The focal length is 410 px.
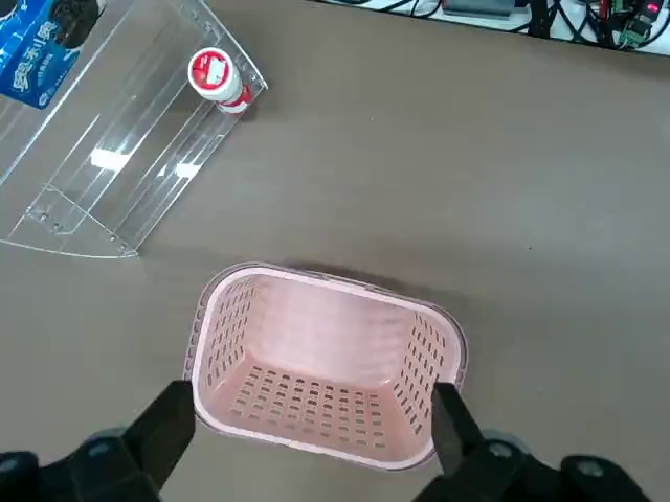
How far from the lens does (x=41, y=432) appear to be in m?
0.633

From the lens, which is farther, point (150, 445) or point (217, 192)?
point (217, 192)

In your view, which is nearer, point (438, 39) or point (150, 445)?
point (150, 445)

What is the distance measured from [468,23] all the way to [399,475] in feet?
2.256

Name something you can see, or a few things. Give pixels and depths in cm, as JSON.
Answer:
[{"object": "pink basket", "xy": [326, 282], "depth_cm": 44.1}]

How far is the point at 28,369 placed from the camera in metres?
0.623

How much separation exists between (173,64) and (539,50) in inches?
20.61

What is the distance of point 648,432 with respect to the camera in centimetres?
63.3

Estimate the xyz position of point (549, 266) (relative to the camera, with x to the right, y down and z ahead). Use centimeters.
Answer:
(31.9, 1.4, 60.8)

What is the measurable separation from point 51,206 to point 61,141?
95 millimetres

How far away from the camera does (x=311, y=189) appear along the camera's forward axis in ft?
1.960

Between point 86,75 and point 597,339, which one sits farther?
point 597,339

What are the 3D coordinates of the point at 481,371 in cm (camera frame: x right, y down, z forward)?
(22.2, 17.8, 62.4)

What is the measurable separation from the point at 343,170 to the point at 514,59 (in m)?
0.292

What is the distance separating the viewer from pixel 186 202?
23.58 inches

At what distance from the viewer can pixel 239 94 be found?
508mm

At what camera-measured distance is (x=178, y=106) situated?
0.579 meters

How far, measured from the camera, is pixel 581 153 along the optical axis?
0.591 m
